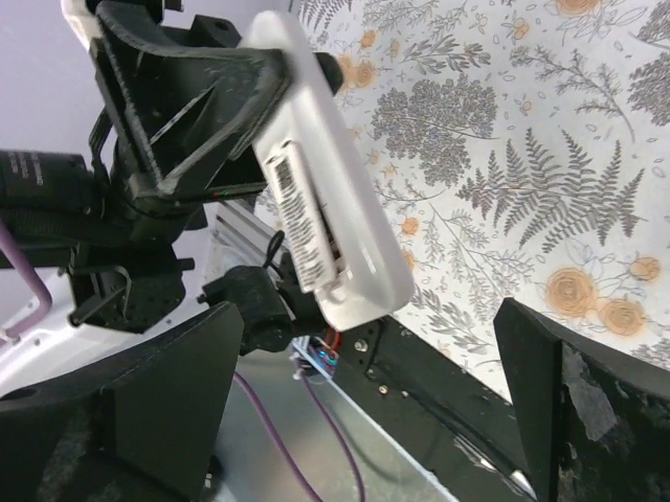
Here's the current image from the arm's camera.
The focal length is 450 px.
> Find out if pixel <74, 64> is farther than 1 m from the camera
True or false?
False.
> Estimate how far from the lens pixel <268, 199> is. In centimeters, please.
It's roughly 67.0 cm from the lens.
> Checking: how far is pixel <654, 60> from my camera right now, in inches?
Roughly 11.8 in.
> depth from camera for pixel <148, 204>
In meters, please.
Estimated at 0.269 m.
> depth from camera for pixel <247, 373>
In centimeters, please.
71.9 cm or so.
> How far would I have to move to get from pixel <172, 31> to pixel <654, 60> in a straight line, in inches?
Roughly 12.4 in.
